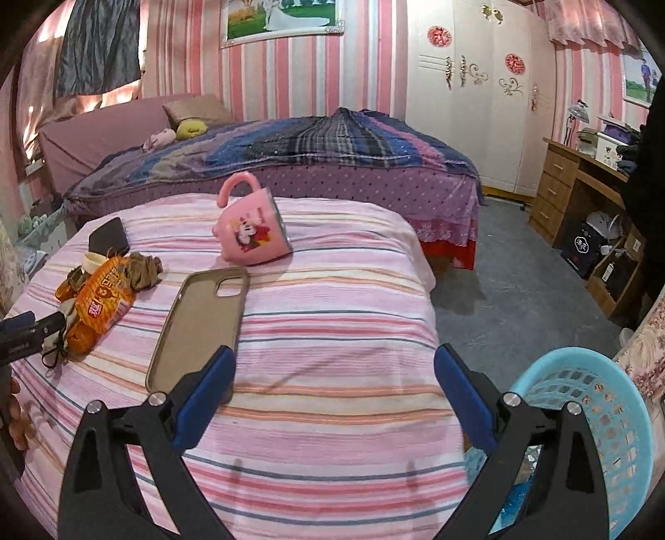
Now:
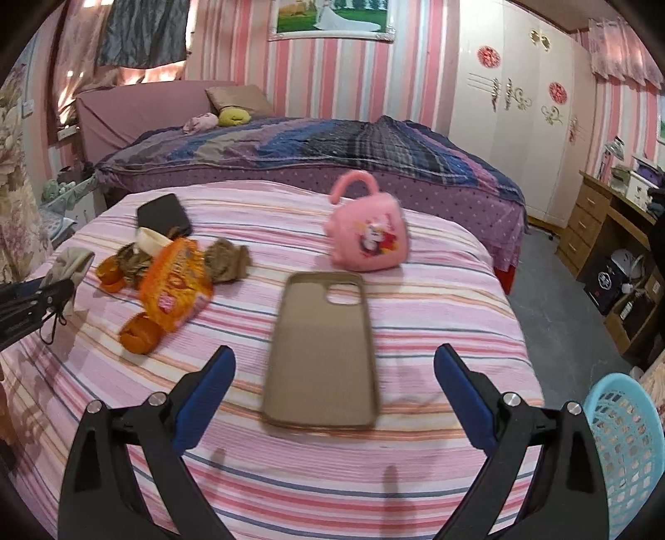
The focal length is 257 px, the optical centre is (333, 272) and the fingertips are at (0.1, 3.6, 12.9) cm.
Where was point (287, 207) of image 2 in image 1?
[205, 215]
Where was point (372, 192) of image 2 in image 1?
[253, 190]
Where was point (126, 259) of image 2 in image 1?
[75, 280]
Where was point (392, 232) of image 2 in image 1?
[263, 224]
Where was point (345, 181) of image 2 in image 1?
[227, 184]
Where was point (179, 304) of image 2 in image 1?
[104, 310]
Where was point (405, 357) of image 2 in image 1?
[265, 340]
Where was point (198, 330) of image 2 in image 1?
[121, 330]
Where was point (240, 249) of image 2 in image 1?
[148, 260]
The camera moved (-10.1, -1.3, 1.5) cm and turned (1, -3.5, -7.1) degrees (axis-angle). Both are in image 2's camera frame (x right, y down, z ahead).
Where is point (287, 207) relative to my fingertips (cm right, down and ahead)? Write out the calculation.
Same point in image 1: (205, 215)
Lens distortion: too large to triangulate
Estimated depth ≈ 35.5 cm
Right of the camera ≈ -6.5 cm
Down from the camera ≈ -9.4 cm
Offset = (right, down, depth) - fingertips = (-6.5, -9.4, 35.5) - (0.1, 3.6, 12.9) = (-6.6, -13.0, 22.6) cm
Would closing now pinch that exact spot? no
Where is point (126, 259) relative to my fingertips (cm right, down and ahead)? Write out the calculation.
Same point in image 1: (75, 280)
Lens distortion: too large to triangulate
Estimated depth ≈ 21.2 cm
Right of the camera ≈ -22.5 cm
Down from the camera ≈ -1.4 cm
Offset = (right, down, depth) - fingertips = (-22.5, -1.4, 21.2) - (0.1, 3.6, 12.9) = (-22.6, -5.0, 8.3) cm
Would closing now pinch that exact spot? no
